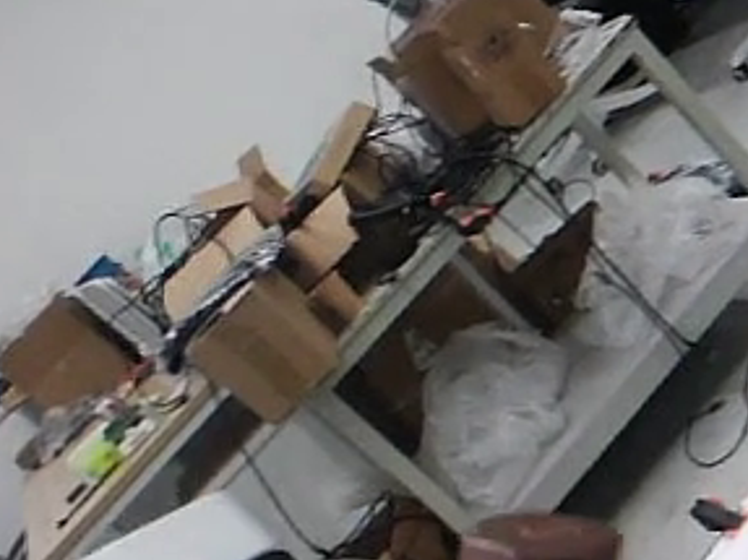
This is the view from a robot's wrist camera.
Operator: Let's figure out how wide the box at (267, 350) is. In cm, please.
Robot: ~20.2 cm
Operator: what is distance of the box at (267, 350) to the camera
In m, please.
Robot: ~2.220 m
